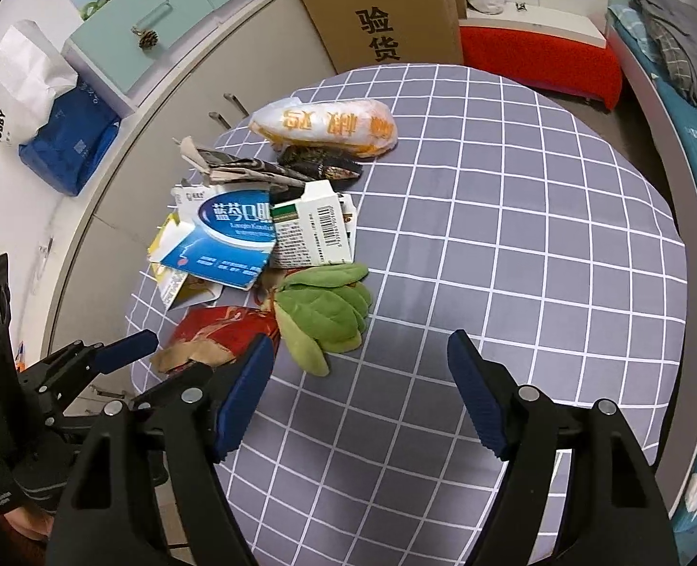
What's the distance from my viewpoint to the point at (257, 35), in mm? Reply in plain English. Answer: The photo places the point at (257, 35) at a depth of 574 millimetres.
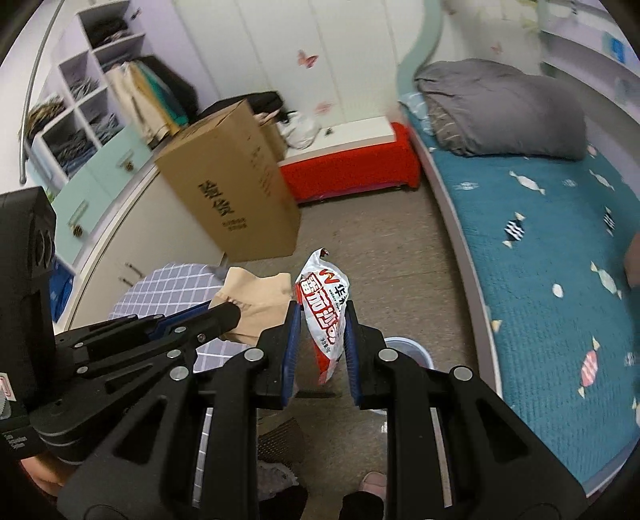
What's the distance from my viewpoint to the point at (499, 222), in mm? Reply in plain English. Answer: The photo places the point at (499, 222) at a depth of 639 millimetres.
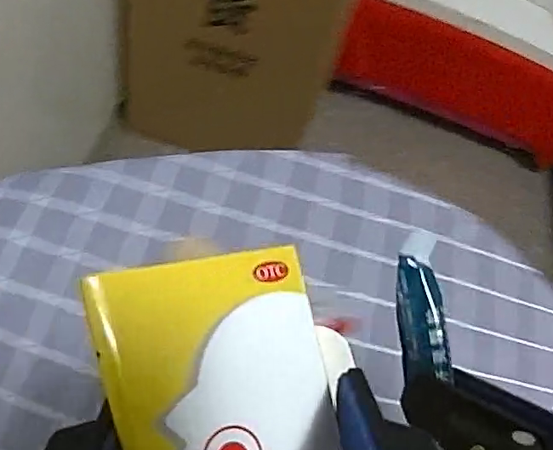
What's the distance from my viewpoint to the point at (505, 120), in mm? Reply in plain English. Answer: The photo places the point at (505, 120) at a depth of 1399 millimetres.
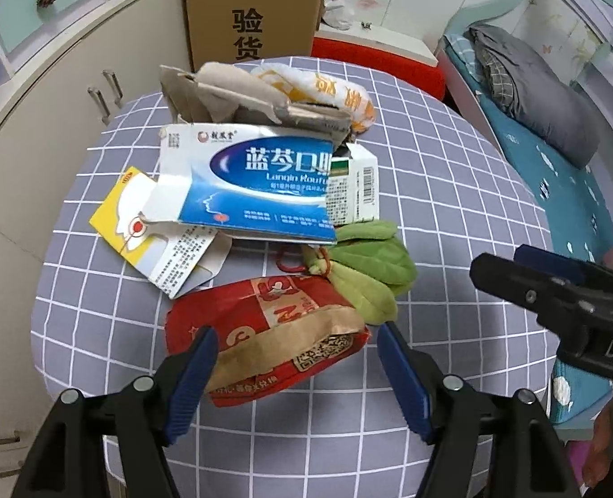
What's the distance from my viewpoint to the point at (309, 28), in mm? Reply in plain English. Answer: The photo places the point at (309, 28) at a depth of 722 millimetres.
